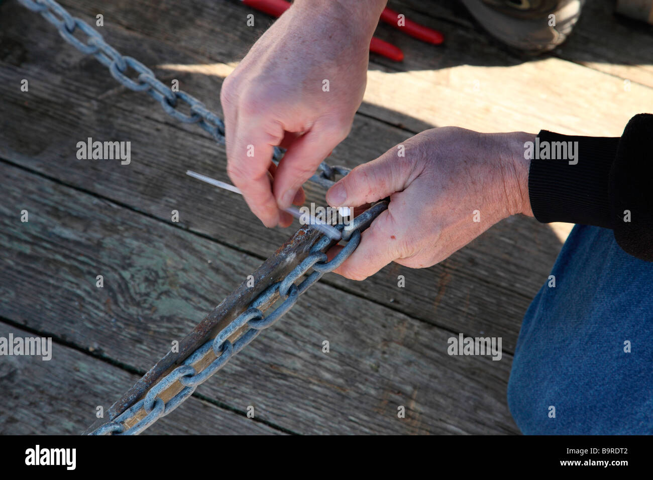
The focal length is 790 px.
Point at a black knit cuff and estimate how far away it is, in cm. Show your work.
Pixel: (570, 178)
Opposite edges: (565, 135), (577, 223)
Size in the image = √((577 − 565)² + (223 − 135)²) = 89 px
Physical size ≈ 7.3 cm
Depth = focal length × physical size / size in the image = 790 × 7.3 / 89 = 64.8 cm
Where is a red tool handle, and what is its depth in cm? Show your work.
Pixel: (412, 27)
Opposite edges: (381, 13), (443, 41)
Size in the image = √((443 − 381)² + (41 − 13)²) = 68 px
Physical size ≈ 8.3 cm
Depth = focal length × physical size / size in the image = 790 × 8.3 / 68 = 96.4 cm
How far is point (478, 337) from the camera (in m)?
0.811
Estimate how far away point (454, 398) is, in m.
0.788
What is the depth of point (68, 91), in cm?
89.9
